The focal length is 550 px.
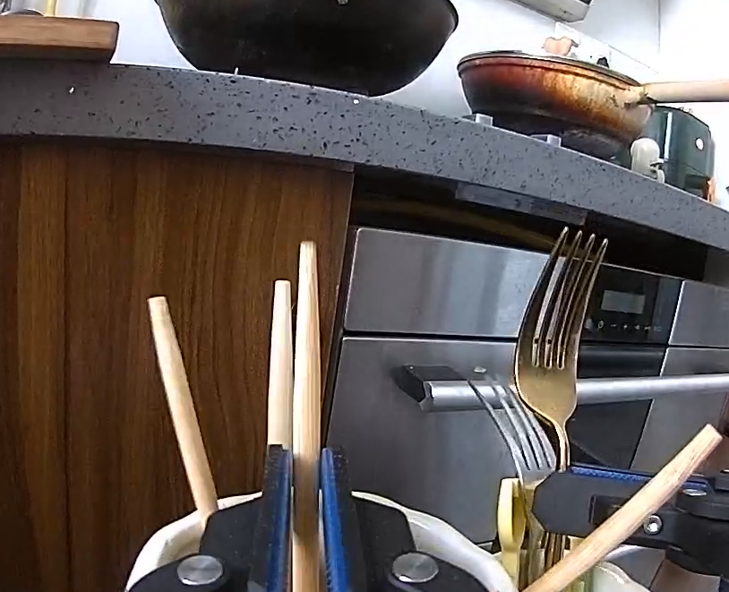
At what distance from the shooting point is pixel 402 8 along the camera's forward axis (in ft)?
1.647

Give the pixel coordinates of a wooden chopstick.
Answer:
[307,353]

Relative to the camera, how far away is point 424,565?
77 mm

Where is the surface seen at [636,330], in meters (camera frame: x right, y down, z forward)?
(0.280, 0.031, 0.517)

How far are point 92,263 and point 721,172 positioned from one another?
1.259 metres

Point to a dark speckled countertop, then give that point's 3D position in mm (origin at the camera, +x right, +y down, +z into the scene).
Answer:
(127, 102), at (-127, -109, 271)

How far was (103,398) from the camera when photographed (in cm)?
32.8

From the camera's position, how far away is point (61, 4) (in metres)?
0.694

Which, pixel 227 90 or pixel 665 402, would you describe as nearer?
pixel 227 90

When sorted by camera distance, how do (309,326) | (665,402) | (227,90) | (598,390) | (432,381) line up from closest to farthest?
(309,326) < (227,90) < (432,381) < (598,390) < (665,402)

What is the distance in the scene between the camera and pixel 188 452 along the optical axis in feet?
0.397

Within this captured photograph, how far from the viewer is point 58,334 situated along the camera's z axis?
0.308 metres

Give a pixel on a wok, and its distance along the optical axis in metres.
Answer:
[307, 11], 0.473 metres

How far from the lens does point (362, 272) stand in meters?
0.381

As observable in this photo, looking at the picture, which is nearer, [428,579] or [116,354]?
[428,579]

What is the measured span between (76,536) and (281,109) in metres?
0.332

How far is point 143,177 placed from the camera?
310mm

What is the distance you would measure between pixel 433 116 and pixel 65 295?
0.260 metres

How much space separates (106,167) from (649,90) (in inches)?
26.50

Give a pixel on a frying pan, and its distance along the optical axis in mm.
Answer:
(558, 88), 677 mm

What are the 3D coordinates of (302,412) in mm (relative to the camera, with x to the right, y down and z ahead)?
(-14, 27, 127)
